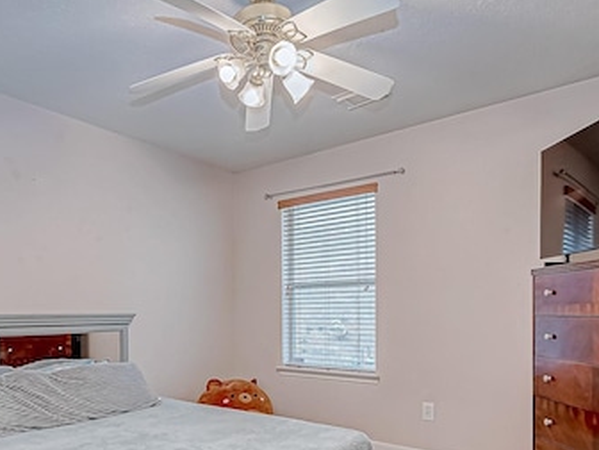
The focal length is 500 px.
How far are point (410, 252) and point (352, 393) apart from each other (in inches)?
47.1

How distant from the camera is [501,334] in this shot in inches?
134

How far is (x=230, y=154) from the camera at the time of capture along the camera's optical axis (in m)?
4.32

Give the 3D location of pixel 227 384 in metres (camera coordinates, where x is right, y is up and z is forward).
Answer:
(-0.59, -1.29, 3.87)

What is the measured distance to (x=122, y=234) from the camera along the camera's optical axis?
3693 mm

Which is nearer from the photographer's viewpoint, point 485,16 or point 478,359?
point 485,16

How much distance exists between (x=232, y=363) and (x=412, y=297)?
185 cm

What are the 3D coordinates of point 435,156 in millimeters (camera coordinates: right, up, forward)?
(939, 471, 3770)

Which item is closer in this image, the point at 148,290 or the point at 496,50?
the point at 496,50

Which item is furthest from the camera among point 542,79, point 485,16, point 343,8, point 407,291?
point 407,291

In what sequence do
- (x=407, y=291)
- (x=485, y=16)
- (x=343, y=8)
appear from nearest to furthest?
(x=343, y=8)
(x=485, y=16)
(x=407, y=291)

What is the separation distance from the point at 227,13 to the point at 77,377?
2157mm

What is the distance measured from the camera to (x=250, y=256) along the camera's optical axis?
15.3ft

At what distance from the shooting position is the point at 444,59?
2.87m

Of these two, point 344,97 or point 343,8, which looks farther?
point 344,97

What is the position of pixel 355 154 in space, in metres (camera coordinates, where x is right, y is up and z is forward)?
(0.42, 0.55, 4.15)

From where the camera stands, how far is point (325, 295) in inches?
166

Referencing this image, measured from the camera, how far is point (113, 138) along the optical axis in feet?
12.1

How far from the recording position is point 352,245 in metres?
4.12

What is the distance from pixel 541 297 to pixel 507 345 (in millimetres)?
539

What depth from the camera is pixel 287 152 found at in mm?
4331

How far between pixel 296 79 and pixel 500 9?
98 cm

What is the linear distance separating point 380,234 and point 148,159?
194cm
